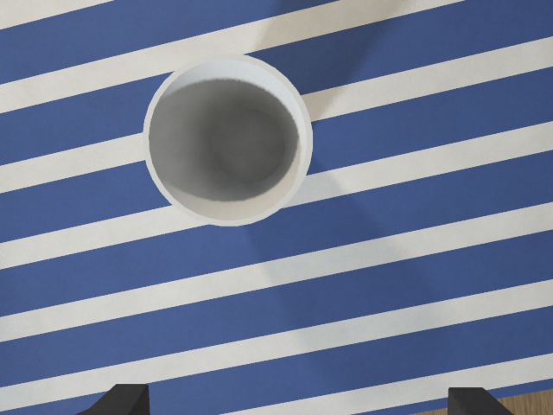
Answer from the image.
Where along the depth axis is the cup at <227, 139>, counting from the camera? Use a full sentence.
Measured from the camera, the cup at <227, 139> is 30.0 cm away.
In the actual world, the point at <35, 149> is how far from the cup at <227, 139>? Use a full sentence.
The direct distance between the point at <35, 149> and the cup at <227, 139> works out to 14.5 cm.
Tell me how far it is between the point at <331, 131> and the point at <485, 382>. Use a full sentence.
The straight-line distance between the point at <331, 131> and the point at <485, 382> is 22.5 cm.
